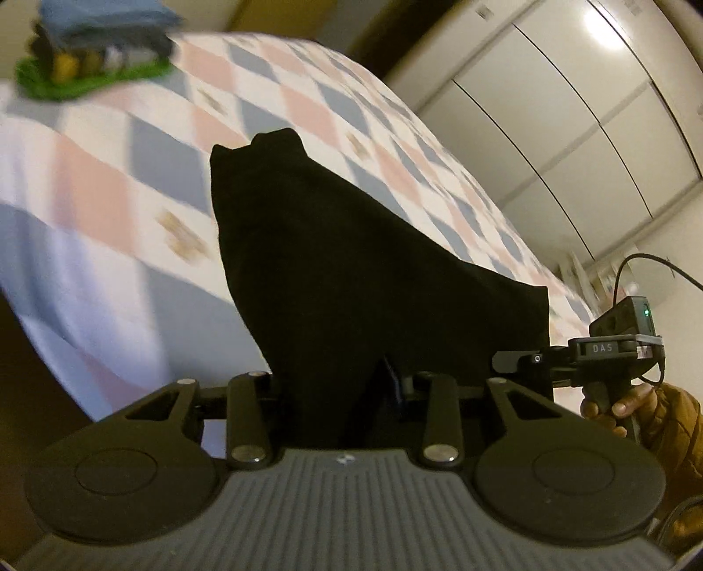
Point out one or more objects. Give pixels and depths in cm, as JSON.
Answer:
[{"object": "bed", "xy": [110, 197], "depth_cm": 31.8}]

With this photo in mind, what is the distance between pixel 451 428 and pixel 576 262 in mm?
2442

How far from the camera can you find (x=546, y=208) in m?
1.98

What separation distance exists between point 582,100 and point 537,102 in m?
0.33

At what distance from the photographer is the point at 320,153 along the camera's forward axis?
2.179 feet

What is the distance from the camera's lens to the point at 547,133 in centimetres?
172.1

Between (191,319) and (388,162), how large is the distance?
703 millimetres

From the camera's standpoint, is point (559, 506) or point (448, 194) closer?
point (559, 506)

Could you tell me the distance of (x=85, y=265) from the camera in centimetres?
26.7

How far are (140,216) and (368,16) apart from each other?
3.72 m

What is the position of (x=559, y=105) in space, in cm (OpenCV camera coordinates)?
(136.2, -118.8, 158.2)

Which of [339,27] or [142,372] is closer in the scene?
[142,372]

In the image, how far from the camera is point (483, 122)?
1868 mm

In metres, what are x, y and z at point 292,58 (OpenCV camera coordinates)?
(-0.183, -0.706, 0.823)

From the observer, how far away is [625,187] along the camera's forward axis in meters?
1.62

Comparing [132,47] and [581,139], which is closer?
[132,47]

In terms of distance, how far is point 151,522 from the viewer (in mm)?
37

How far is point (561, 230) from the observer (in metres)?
2.01
